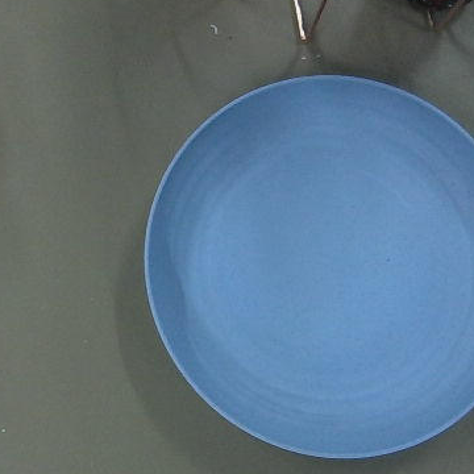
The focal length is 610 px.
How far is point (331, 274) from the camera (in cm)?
38.0
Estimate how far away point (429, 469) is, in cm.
36.8
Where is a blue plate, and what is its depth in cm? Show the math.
Location: (336, 254)
Edges: (336, 77), (336, 457)
Size in the image = 457 - 77 = 380 px
Actual size: about 22.6 cm
Distance = focal length * actual size / size in the image = 610 * 22.6 / 380 = 36.3 cm
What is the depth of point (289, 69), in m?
0.398
